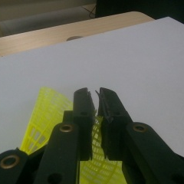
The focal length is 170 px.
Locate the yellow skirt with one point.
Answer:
(47, 111)

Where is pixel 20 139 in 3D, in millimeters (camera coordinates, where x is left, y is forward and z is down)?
(75, 171, 51)

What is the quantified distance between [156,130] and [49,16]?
178.7cm

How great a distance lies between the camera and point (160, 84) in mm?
253

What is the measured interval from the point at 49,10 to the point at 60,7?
0.099 m

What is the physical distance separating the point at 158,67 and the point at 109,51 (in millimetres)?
86

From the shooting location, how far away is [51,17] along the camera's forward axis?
1.681 meters

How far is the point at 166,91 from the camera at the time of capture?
0.245m

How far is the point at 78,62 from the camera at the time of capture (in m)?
0.269

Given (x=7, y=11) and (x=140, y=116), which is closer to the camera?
(x=140, y=116)

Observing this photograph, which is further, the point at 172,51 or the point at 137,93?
the point at 172,51

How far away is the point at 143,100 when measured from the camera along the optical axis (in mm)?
227

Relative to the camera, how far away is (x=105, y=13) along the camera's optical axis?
1145 mm

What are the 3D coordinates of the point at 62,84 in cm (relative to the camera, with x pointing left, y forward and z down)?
(4.2, 23.2, -1.1)

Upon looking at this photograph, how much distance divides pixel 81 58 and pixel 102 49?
4.8 cm

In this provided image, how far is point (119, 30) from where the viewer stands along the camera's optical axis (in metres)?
0.358

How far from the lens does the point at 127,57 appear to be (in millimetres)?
291
